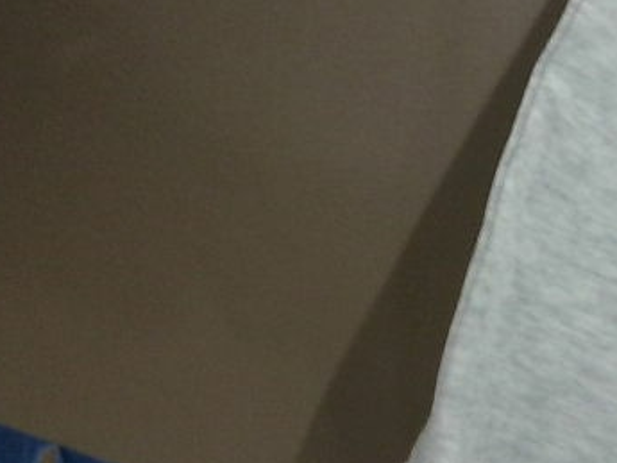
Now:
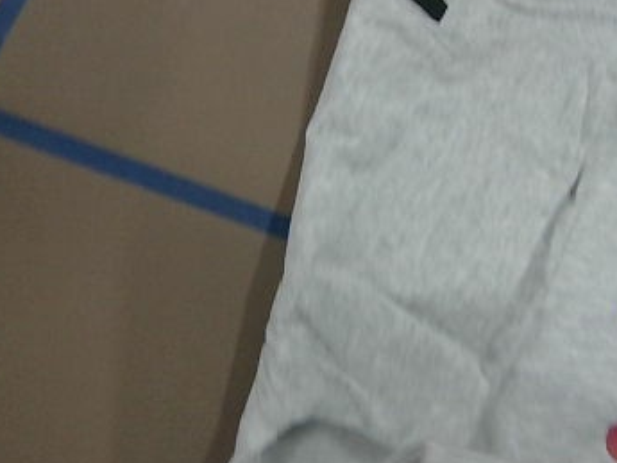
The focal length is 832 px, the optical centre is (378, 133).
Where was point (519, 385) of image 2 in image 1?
out of view
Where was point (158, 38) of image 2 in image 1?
out of view
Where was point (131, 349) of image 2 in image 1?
out of view
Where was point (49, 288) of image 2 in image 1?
out of view
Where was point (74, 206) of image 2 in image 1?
out of view
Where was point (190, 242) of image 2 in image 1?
out of view
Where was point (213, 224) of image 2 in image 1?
out of view
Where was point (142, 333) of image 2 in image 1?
out of view
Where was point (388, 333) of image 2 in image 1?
out of view
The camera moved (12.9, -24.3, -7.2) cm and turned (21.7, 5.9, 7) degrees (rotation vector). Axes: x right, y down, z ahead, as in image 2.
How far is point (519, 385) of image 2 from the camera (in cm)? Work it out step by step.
In image 1: out of view, so can't triangulate
Estimated depth ≈ 35.4 cm
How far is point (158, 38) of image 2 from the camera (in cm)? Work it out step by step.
In image 1: out of view, so can't triangulate
Estimated depth ≈ 36.8 cm
